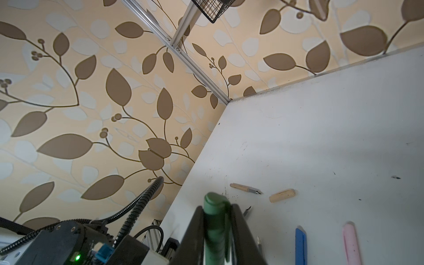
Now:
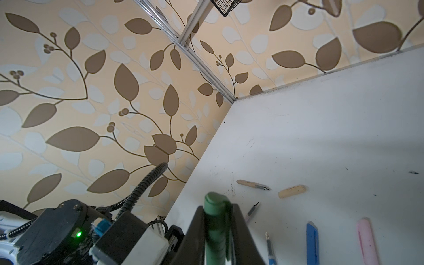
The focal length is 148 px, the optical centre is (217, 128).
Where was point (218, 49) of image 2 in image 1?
[210, 52]
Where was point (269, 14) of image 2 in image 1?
[258, 17]
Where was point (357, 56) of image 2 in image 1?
[345, 59]
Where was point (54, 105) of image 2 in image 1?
[44, 113]
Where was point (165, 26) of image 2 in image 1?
[157, 29]
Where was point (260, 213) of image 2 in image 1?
[253, 217]
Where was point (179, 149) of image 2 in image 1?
[174, 152]
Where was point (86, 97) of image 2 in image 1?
[77, 104]
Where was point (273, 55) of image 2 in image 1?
[264, 58]
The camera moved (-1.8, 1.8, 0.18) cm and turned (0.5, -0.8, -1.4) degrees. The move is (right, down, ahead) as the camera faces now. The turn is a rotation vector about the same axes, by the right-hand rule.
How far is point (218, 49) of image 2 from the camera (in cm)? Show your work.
In image 1: (210, 52)
Lens distortion: small, but non-square pixels can throw off triangulation
Depth: about 69.3 cm
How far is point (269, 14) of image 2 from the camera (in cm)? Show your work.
In image 1: (258, 17)
Lens distortion: small, but non-square pixels can throw off triangulation
Depth: about 46.1 cm
